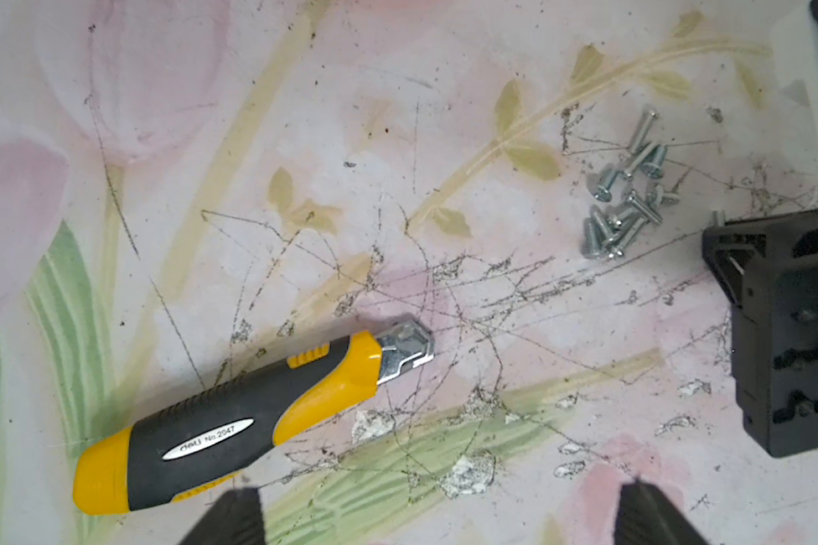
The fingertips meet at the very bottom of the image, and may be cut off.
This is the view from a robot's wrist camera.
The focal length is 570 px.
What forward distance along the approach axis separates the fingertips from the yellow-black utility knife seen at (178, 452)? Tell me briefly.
About 10.4 cm, forward only.
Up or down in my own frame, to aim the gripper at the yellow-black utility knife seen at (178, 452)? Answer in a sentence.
You'd move down.
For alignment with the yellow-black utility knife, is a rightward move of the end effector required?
no
